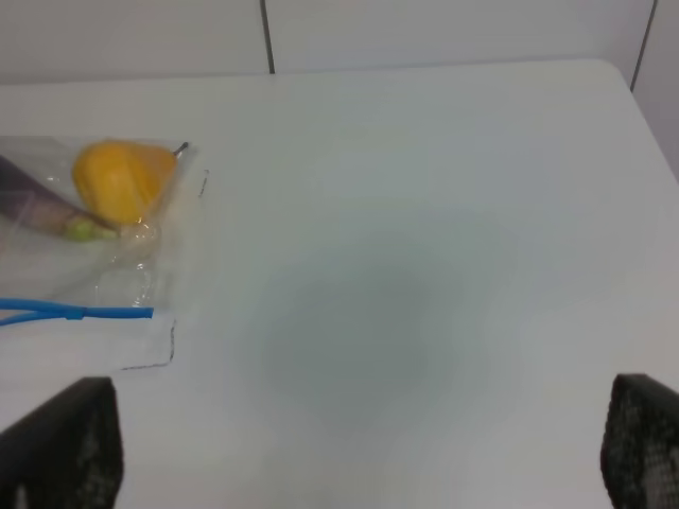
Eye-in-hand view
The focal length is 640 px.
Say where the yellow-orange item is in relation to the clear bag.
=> The yellow-orange item is inside the clear bag.
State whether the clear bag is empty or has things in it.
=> It has things in it
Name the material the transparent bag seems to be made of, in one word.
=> Plastic
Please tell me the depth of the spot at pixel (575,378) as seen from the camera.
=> The camera is 43 cm from the spot at pixel (575,378).
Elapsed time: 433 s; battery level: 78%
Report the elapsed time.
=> 433 s
